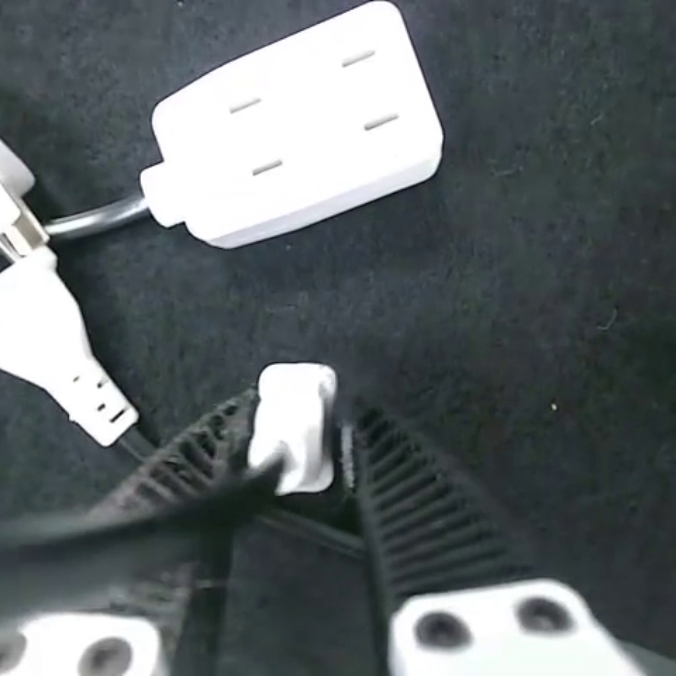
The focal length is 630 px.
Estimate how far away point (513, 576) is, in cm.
8.9
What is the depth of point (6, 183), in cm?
12.7
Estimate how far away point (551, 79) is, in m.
0.138
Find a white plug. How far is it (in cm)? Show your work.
Position in the image: (296, 421)
Edge pixels: (290, 494), (294, 364)
Span in the image = √((294 - 290)² + (494 - 364)²) = 130 px
Physical span ≈ 2.5 cm
Distance = focal length × physical span / span in the image = 630 × 2.5 / 130 = 12.1 cm
